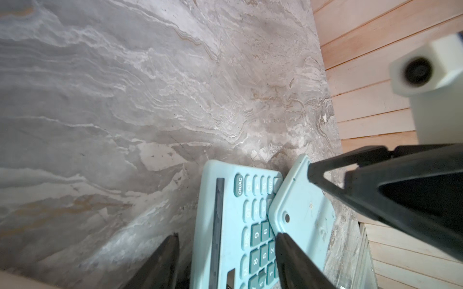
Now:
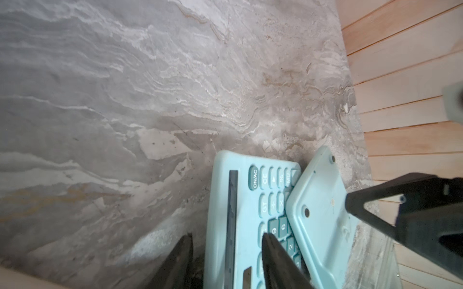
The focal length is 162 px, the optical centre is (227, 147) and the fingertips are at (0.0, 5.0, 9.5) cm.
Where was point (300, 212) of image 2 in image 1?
[281, 217]
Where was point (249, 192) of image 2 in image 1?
[234, 198]
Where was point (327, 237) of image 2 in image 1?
[306, 238]
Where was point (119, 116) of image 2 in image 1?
[122, 132]
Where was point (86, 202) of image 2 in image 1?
[91, 213]
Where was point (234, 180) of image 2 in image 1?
[220, 187]
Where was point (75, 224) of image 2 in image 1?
[81, 233]
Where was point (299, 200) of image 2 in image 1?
[280, 207]
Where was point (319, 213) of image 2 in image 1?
[299, 218]
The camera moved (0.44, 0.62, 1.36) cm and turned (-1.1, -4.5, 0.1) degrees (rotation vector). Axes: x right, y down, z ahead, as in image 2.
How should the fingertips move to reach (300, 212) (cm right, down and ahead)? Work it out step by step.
In image 1: (281, 217)
Lens distortion: small
Corrected for the turn = (281, 217) rotated by (1.1, 4.5, -0.1) degrees = (295, 215)
Disparity in x = 295 - 300 = -5 px, too small to triangulate
Depth ≈ 13.9 cm
Right of the camera ≈ 6.3 cm
Down from the camera ≈ 5.2 cm
From the fingertips = (right, down, depth) - fingertips = (6.3, 5.2, 13.9) - (0.0, 5.0, 9.5) = (6.3, 0.2, 4.4) cm
If I closed now, would that point be between the fingertips? no
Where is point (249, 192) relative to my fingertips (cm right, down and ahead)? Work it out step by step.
In image 1: (234, 198)
Lens distortion: small
Corrected for the turn = (234, 198) rotated by (1.1, 4.5, -0.1) degrees = (247, 195)
Disparity in y = 195 - 192 = 3 px, too small to triangulate
Depth ≈ 11.1 cm
Right of the camera ≈ 1.5 cm
Down from the camera ≈ 2.8 cm
From the fingertips = (right, down, depth) - fingertips = (1.5, 2.8, 11.1) - (0.0, 5.0, 9.5) = (1.5, -2.2, 1.6) cm
If I closed now, would that point be between the fingertips? no
